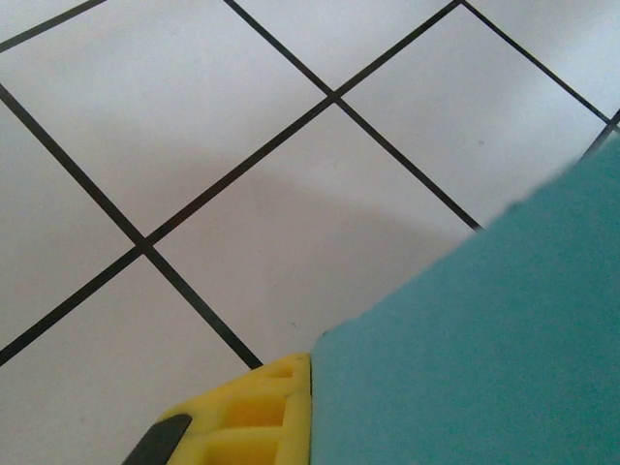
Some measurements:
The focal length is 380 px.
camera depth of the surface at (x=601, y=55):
20.4 centimeters
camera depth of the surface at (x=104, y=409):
11.6 centimeters
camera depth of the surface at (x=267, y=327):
13.2 centimeters
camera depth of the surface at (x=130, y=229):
13.5 centimeters
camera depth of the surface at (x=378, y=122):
16.7 centimeters
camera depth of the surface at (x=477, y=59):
18.9 centimeters
